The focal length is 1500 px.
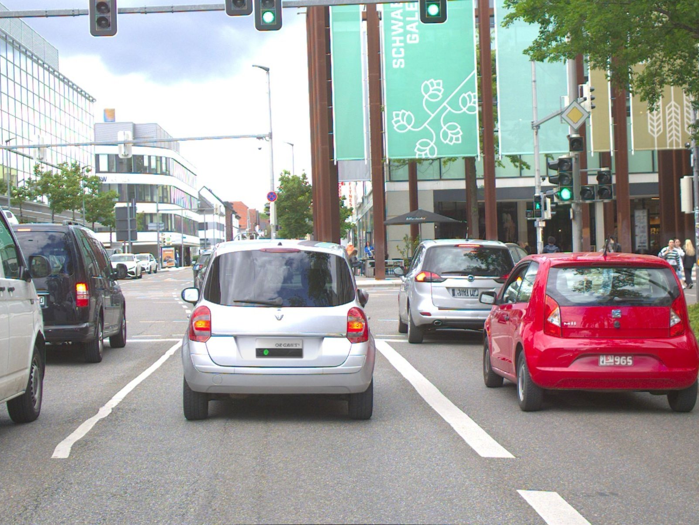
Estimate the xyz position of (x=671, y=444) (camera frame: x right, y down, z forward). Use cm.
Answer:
(251, 141, 1171)

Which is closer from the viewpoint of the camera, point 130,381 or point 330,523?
point 330,523

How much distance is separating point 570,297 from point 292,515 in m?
5.48

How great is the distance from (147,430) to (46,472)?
2.24 metres

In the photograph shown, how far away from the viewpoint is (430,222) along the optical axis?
2740 inches

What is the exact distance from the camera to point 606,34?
20.6m

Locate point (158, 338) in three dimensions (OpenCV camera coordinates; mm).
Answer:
(-3222, 1277, 25226)

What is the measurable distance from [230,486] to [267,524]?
1217 mm

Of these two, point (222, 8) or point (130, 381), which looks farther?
point (222, 8)

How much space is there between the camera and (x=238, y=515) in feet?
27.7

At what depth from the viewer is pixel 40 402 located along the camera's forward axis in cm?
1250

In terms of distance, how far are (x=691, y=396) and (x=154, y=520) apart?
21.1 feet

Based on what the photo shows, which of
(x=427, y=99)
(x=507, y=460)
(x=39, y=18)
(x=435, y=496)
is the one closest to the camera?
(x=435, y=496)

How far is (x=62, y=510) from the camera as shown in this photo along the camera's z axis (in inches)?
337

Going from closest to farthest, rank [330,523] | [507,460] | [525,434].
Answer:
[330,523], [507,460], [525,434]

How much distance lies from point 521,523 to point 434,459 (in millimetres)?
2439

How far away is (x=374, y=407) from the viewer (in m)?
12.6

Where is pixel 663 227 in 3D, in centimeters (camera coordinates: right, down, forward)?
(1661, -182, 7929)

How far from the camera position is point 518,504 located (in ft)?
28.9

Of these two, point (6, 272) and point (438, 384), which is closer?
point (6, 272)

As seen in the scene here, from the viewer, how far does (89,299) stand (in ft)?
62.5

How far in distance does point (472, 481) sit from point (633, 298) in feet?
13.1

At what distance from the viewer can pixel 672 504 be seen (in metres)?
8.99
